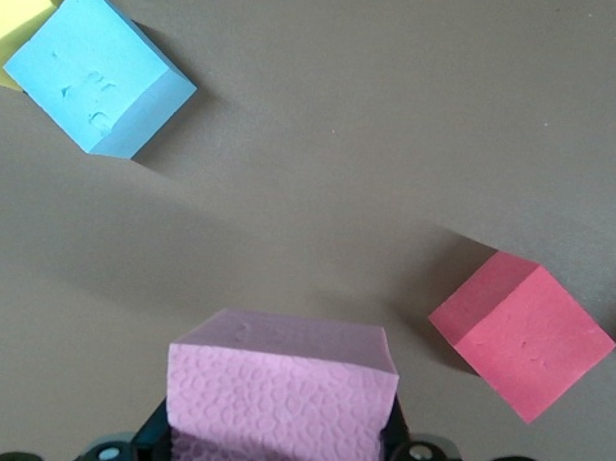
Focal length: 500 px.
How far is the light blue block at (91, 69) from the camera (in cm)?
25.3
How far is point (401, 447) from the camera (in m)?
0.10
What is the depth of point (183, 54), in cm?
30.2
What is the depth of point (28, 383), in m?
0.33
